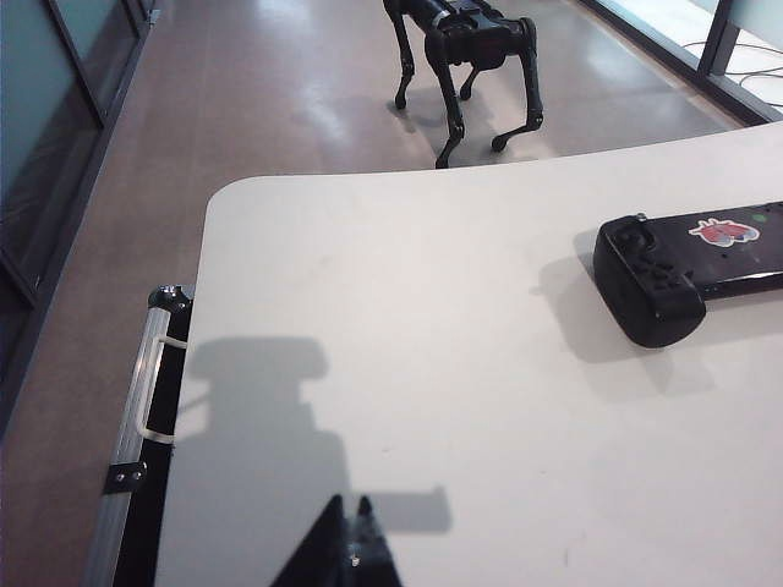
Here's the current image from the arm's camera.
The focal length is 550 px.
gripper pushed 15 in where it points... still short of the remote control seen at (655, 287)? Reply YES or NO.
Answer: NO
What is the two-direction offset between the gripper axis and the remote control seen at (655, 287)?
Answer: right by 17.3 cm, down by 9.4 cm
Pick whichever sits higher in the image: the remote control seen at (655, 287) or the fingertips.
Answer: the remote control seen at (655, 287)
